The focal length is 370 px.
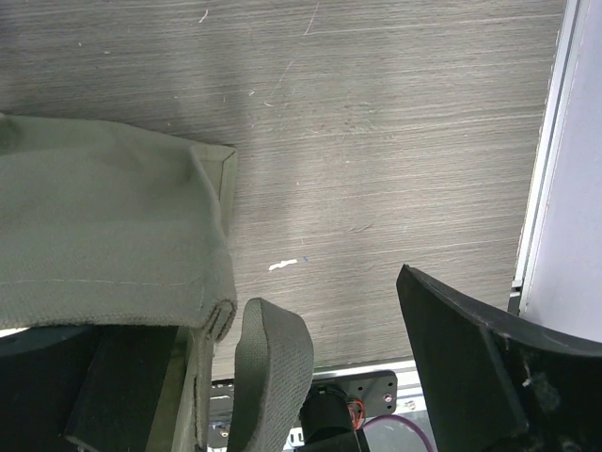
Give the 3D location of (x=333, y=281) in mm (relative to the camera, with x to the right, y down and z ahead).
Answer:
(43, 58, 422)

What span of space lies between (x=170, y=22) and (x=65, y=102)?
0.386ft

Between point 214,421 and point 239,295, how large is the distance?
0.629ft

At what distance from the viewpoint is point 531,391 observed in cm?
6.8

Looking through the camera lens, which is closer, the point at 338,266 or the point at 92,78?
the point at 92,78

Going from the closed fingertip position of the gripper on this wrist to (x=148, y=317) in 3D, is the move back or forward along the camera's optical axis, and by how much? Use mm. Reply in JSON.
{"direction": "back", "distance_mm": 47}

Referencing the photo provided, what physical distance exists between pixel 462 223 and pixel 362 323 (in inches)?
6.47

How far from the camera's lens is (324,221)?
39.5 cm

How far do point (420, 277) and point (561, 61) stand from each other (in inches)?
14.60

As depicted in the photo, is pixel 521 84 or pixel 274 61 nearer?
pixel 274 61

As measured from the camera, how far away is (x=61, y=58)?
0.313 metres

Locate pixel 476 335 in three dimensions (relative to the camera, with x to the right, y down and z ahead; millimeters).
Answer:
(44, 25, 89)

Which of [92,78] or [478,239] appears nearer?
[92,78]

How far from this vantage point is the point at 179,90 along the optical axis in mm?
332

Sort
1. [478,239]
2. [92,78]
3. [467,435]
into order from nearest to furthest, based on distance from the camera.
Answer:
[467,435] < [92,78] < [478,239]

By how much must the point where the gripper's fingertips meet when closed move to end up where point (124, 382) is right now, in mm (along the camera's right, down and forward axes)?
(-43, 22, -52)

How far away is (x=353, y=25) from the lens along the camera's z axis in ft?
1.075

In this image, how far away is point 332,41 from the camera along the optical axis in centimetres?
33.1

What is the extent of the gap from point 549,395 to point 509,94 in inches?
15.07

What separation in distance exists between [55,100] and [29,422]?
0.342 meters

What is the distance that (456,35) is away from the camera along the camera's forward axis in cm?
34.0

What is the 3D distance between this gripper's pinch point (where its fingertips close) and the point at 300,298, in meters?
0.284

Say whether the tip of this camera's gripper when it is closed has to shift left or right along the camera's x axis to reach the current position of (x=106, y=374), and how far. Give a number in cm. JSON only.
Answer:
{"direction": "left", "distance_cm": 4.3}

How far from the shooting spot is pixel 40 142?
314 mm

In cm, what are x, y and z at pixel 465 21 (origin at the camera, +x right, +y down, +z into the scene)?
(15.6, -19.2, 33.6)

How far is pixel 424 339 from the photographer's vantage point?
122 mm

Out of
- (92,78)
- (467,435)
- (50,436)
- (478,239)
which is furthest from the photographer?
(478,239)
